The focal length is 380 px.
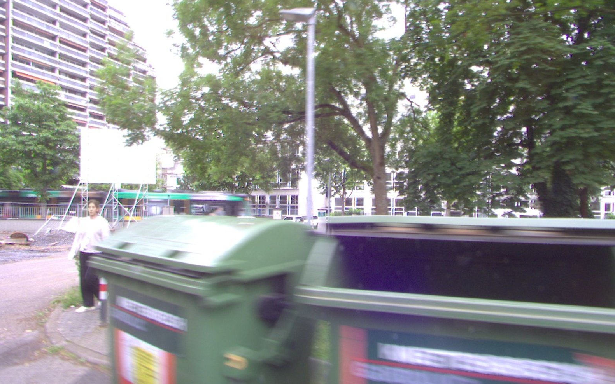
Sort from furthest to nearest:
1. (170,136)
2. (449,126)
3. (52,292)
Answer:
(449,126) > (170,136) > (52,292)

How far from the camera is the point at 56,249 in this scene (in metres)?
16.7

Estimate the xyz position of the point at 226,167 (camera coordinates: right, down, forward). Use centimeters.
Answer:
(-311, -91, 1504)

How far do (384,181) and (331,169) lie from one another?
8741 mm

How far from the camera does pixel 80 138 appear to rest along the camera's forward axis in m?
31.2

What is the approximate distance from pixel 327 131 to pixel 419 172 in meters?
4.60

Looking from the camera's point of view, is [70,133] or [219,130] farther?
[70,133]

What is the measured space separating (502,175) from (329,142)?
22.0 ft

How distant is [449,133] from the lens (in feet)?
57.4

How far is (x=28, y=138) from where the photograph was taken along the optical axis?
29308 millimetres

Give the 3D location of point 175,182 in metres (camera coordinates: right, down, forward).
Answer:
(-21.22, -1.45, 63.11)

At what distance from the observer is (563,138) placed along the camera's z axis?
12081 millimetres

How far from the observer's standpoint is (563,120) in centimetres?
1202

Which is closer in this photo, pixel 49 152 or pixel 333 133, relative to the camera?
pixel 333 133

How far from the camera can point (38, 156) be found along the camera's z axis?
1192 inches

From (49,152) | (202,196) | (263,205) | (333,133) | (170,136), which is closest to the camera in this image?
(170,136)

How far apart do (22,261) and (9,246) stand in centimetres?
552

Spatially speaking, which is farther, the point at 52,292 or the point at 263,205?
the point at 263,205

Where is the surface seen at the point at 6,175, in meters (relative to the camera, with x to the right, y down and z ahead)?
(-36.90, -1.87, 49.29)

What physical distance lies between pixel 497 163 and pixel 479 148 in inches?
157

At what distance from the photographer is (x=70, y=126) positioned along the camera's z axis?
106 ft

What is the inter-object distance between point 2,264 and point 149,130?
649 centimetres

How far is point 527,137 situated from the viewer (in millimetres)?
15690
